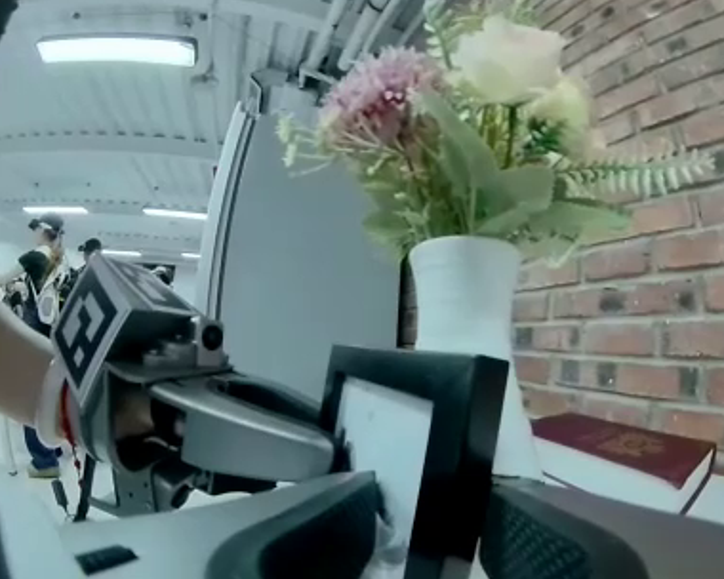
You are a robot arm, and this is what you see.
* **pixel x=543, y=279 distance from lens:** 46.4 centimeters
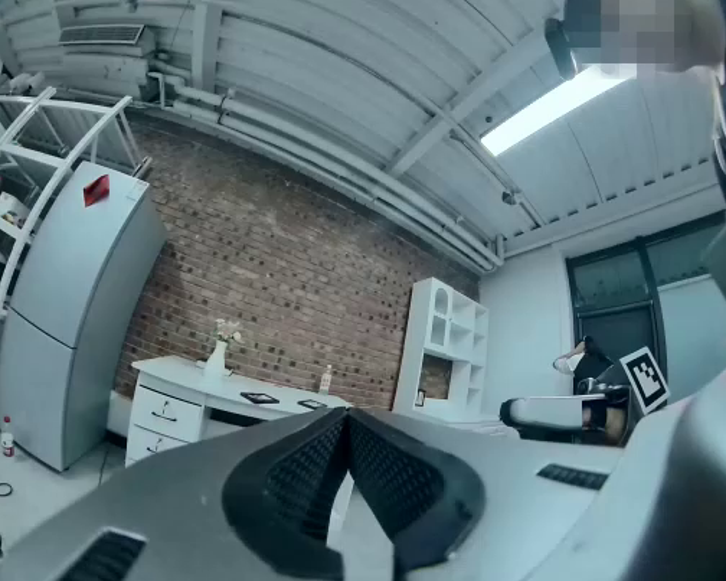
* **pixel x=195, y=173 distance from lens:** 139.0 centimeters
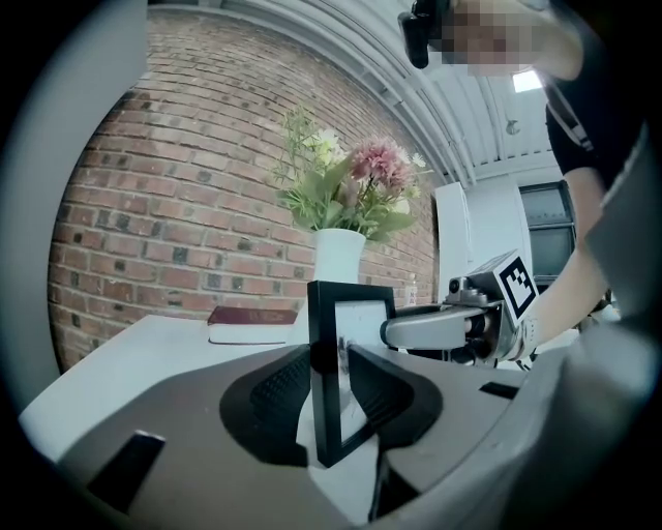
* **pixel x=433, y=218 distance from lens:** 144.5 centimeters
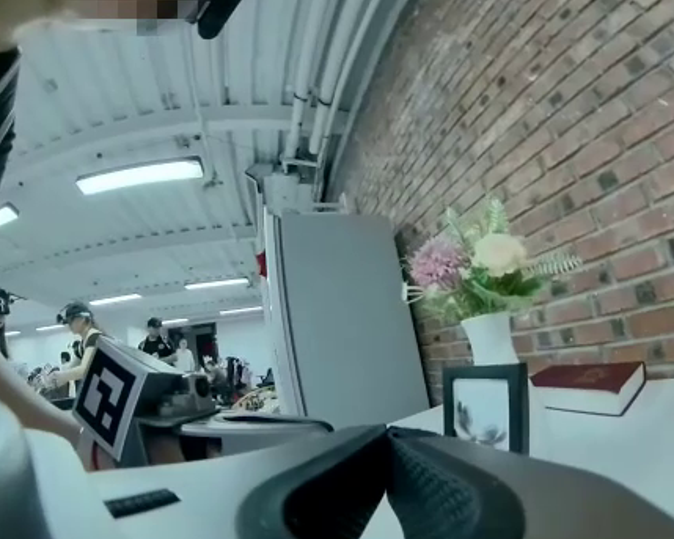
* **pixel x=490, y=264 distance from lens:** 18.9 centimeters
